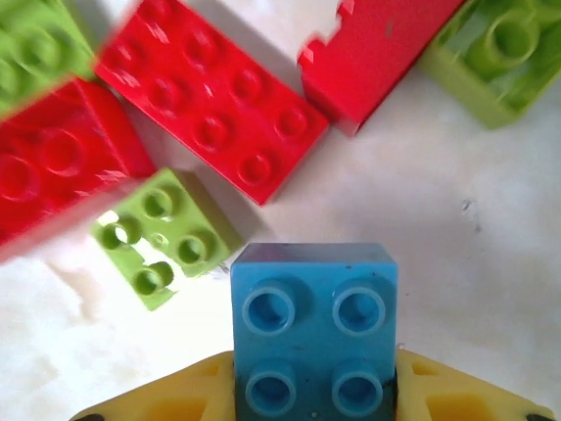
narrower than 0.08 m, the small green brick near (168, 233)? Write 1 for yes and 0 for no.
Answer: 1
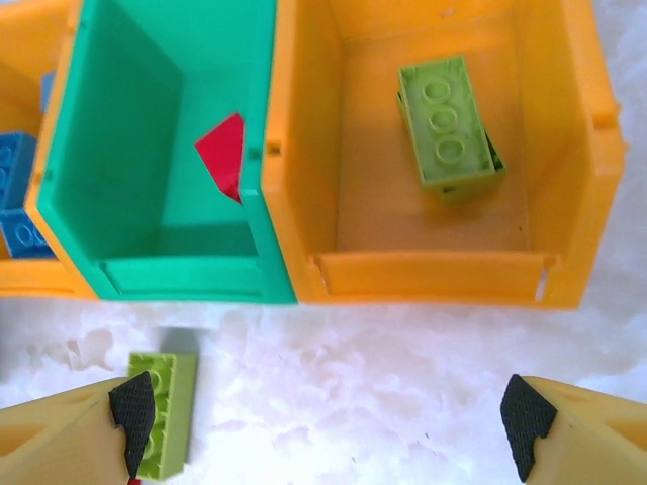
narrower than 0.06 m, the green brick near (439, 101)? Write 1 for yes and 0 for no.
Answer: 1
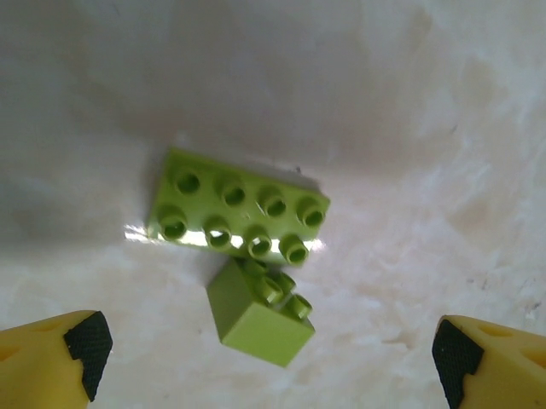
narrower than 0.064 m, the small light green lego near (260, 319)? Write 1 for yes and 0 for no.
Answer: 1
